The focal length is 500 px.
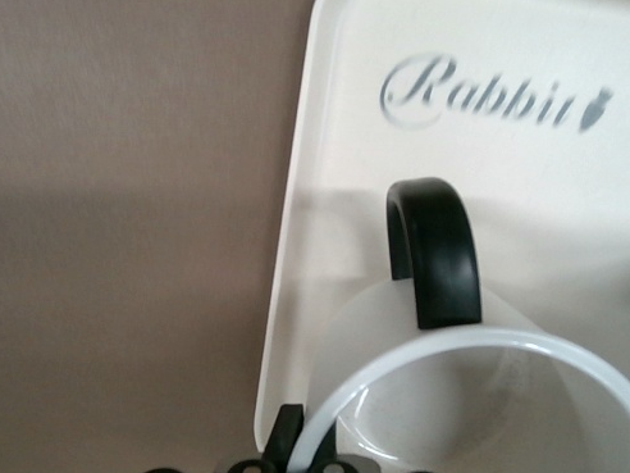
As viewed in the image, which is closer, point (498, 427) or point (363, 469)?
point (363, 469)

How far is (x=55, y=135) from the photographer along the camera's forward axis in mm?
201

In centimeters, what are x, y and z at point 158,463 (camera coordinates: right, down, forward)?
(-7.0, 10.1, 21.8)

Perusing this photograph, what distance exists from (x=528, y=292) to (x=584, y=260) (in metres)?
0.026

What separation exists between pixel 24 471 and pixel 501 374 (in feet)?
0.694

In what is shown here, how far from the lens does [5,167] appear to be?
0.204 m

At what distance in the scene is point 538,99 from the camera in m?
0.188

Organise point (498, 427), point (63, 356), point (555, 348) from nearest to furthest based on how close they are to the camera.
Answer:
1. point (555, 348)
2. point (498, 427)
3. point (63, 356)

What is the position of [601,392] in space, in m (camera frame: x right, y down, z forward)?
(0.076, 0.042, 0.126)

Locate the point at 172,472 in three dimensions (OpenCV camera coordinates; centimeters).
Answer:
(-3.3, 5.5, 11.4)

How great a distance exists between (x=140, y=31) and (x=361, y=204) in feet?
0.350

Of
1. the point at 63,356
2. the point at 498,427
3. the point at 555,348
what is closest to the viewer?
the point at 555,348

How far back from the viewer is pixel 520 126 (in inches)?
7.47

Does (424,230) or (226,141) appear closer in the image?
(424,230)

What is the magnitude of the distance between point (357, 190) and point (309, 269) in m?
0.037

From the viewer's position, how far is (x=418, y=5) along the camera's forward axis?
0.607ft

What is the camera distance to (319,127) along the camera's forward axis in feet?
0.631

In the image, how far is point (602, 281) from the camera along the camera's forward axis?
0.644 ft

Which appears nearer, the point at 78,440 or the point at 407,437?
the point at 407,437

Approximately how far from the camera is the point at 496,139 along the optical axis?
0.626 feet

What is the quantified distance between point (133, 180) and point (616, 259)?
0.197 metres

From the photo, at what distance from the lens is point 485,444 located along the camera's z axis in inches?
7.30

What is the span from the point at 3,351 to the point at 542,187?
0.234 metres
